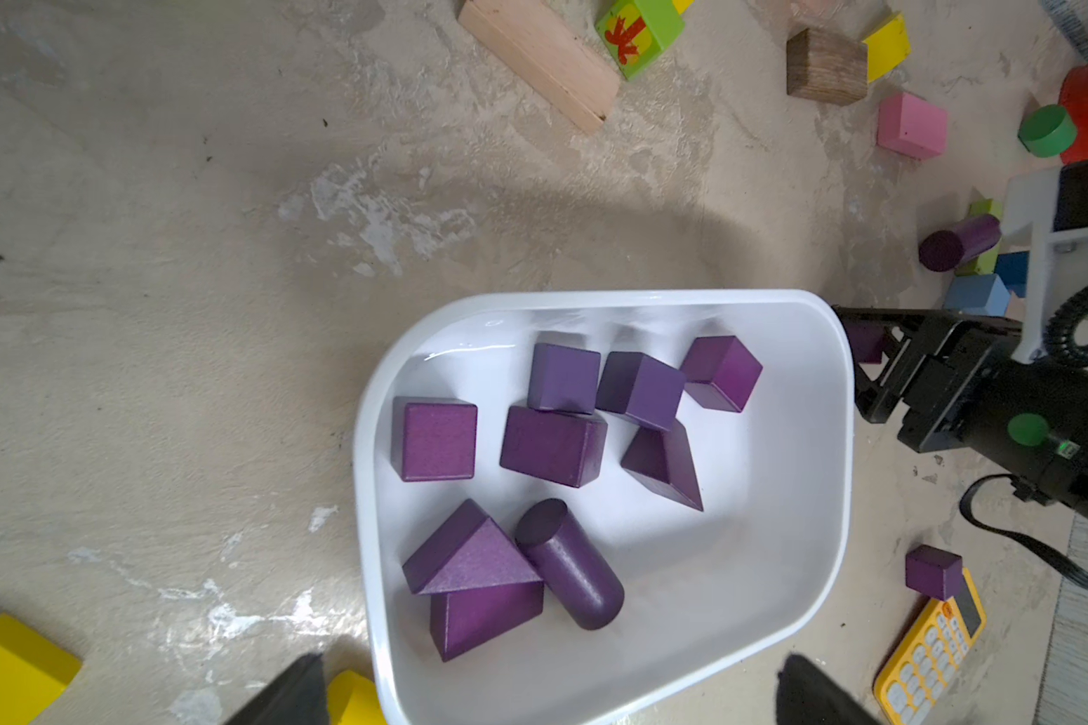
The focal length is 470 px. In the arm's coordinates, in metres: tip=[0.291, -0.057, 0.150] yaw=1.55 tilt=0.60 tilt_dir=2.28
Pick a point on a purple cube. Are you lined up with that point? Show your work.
Purple cube: at (719, 366)
Where the gripper would land if lowered vertically: (418, 503)
Gap right in the picture ≈ 0.149 m
Gap up in the picture ≈ 0.058 m
Picture right, in the arm's axes = (cos(yaw), sin(yaw)) = (cos(1.55), sin(1.55)) = (0.021, 1.000)
Picture up, in the arm's axes = (-sin(yaw), cos(yaw)) = (-1.000, 0.021)
Move = gap right × picture right + gap up × picture up = 0.149 × (0.021, 1.000) + 0.058 × (-1.000, 0.021) = (-0.055, 0.150) m
New position = tip + move = (0.291, -0.057) + (-0.055, 0.150) = (0.236, 0.093) m
Length of the move = √((-0.055)² + 0.150²) = 0.160 m
Lined up (within 0.02 m)? 0.160 ≥ 0.02, so no
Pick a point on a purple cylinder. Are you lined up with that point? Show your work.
Purple cylinder: at (556, 545)
Where the gripper would land if lowered vertically: (418, 503)
Gap right in the picture ≈ 0.053 m
Gap up in the picture ≈ -0.017 m
Picture right, in the arm's axes = (cos(yaw), sin(yaw)) = (cos(1.55), sin(1.55)) = (0.021, 1.000)
Picture up, in the arm's axes = (-sin(yaw), cos(yaw)) = (-1.000, 0.021)
Move = gap right × picture right + gap up × picture up = 0.053 × (0.021, 1.000) + (-0.017) × (-1.000, 0.021) = (0.018, 0.053) m
New position = tip + move = (0.291, -0.057) + (0.018, 0.053) = (0.309, -0.004) m
Length of the move = √(0.018² + 0.053²) = 0.056 m
Lined up (within 0.02 m)? 0.056 ≥ 0.02, so no
